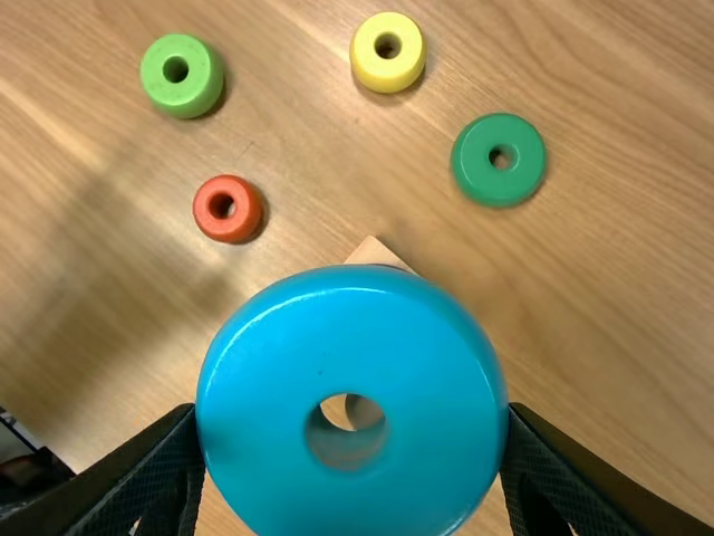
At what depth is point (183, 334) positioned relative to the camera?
0.975 feet

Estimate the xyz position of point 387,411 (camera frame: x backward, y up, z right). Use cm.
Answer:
(-8.1, -2.6, 0.7)

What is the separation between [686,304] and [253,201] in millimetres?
286

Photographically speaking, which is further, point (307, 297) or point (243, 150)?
point (243, 150)

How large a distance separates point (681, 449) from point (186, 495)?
12.50 inches

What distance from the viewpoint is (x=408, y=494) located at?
0.271 ft

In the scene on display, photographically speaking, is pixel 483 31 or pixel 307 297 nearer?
pixel 307 297

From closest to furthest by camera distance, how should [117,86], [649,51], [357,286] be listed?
[357,286], [649,51], [117,86]

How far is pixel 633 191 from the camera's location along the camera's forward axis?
27.8 cm

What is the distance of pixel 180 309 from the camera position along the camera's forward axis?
298 mm

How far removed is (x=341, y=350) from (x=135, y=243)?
10.53 inches

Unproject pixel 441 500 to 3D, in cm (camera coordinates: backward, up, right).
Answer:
(-8.2, -4.4, 1.7)

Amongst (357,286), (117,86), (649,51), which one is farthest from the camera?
(117,86)

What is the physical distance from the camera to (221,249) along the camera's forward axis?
0.30 metres

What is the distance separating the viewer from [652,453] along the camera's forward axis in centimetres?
27.6

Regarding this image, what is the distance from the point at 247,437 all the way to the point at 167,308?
239 mm

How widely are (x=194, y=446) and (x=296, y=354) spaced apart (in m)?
0.03

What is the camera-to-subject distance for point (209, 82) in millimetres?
278

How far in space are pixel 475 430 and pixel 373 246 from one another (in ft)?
0.64

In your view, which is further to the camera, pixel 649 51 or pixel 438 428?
pixel 649 51

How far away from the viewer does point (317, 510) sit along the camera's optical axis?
0.275 feet

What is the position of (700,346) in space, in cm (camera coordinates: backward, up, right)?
(-27.4, -4.9, 22.4)

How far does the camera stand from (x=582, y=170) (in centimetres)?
28.0
